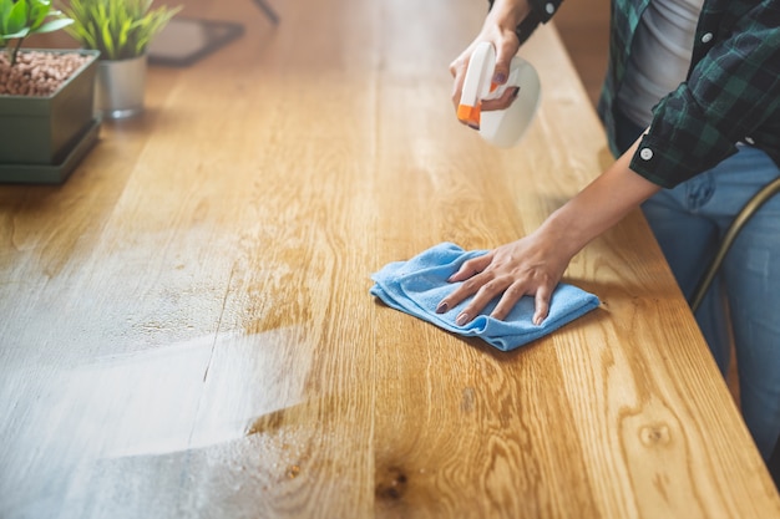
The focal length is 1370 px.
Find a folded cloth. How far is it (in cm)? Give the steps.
Location: (432, 288)
Opposite edges: (373, 275), (589, 310)
Size in the image = √((589 − 373)² + (310 − 275)²) = 219 px
Physical size ≈ 28.2 cm
Distance = focal length × physical size ÷ size in the image = 1370 × 28.2 ÷ 219 = 176.4 cm
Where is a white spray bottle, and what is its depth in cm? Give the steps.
Location: (486, 90)
Opposite edges: (486, 42), (508, 147)
Size in the image = √((508 − 486)² + (147 − 42)²) = 107 px
Physical size ≈ 15.4 cm
Distance = focal length × physical size ÷ size in the image = 1370 × 15.4 ÷ 107 = 197.2 cm
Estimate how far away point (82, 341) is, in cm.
167.1
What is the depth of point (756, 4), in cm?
175.8
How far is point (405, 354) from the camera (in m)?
1.668
